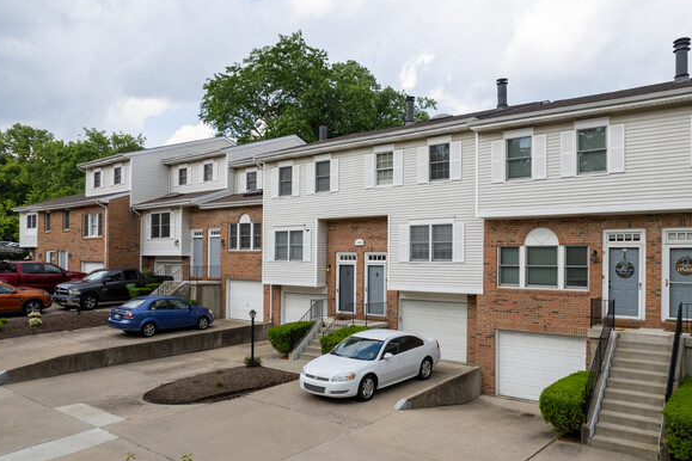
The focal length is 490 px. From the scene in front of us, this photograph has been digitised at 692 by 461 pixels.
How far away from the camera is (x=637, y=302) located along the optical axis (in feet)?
41.2

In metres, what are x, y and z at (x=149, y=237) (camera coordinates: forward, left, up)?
(28.35, 11.18, -0.37)

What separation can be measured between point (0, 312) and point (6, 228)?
37387mm

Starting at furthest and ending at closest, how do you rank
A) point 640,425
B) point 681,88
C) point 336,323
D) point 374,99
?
point 374,99 > point 336,323 > point 681,88 > point 640,425

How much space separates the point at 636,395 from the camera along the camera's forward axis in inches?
380

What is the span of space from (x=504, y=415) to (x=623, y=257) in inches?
204

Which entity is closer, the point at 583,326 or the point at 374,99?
the point at 583,326

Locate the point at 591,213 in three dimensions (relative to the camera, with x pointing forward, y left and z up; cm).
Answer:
(1293, -647, 46)

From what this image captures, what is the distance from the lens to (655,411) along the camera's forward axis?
9.17 meters

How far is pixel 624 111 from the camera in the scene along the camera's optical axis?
41.2ft

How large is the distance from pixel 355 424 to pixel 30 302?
1742 cm

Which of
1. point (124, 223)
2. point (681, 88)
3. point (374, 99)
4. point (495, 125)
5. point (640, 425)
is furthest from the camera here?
point (374, 99)

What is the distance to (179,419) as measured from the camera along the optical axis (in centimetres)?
1032

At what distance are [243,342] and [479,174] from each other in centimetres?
1199

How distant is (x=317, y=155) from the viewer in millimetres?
19742

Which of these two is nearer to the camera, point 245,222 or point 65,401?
point 65,401

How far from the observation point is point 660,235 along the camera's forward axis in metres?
12.3

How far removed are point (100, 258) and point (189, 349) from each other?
1329 centimetres

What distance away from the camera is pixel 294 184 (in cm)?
2058

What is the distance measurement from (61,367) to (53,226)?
22469mm

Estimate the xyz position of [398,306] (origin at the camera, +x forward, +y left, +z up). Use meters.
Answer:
(17.50, -1.87, -2.69)

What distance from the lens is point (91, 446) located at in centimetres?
891

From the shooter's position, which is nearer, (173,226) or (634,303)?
(634,303)
